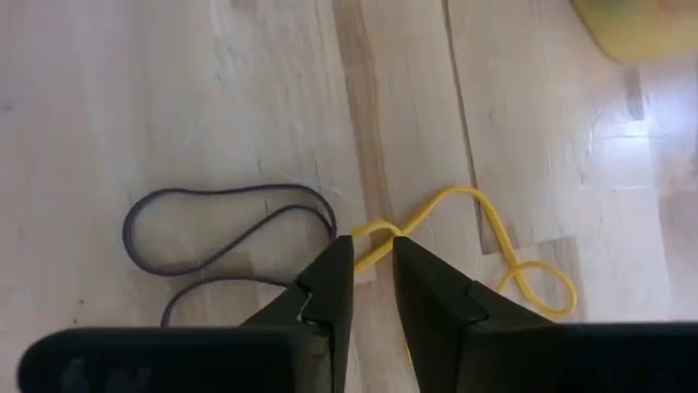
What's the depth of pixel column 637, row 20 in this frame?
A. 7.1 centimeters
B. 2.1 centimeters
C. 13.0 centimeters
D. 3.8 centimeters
C.
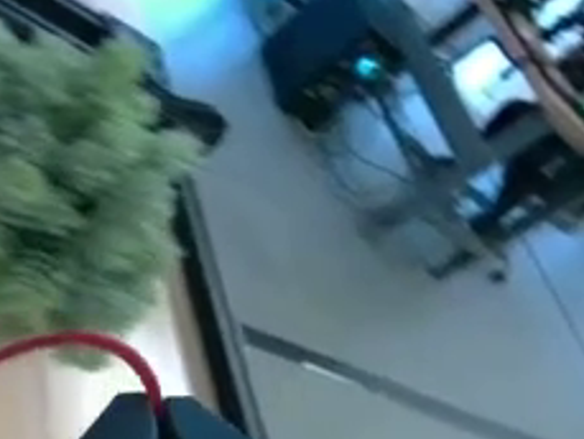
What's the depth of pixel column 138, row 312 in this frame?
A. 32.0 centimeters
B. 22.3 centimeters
A.
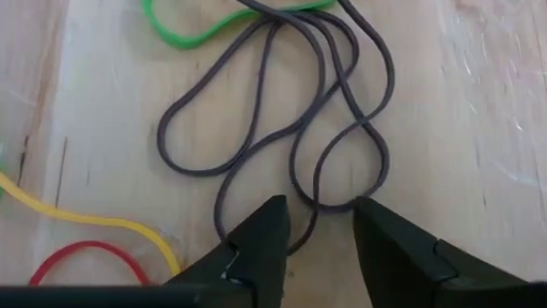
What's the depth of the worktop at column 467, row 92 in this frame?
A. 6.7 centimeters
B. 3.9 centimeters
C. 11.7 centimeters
C.
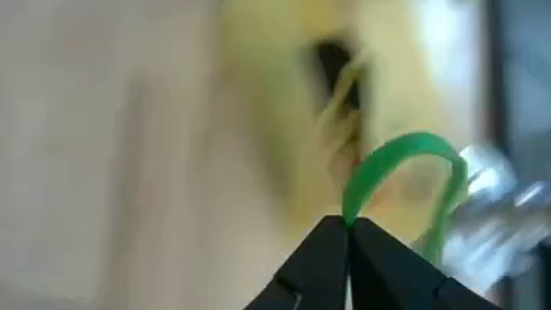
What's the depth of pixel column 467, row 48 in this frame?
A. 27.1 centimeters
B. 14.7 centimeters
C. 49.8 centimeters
C.
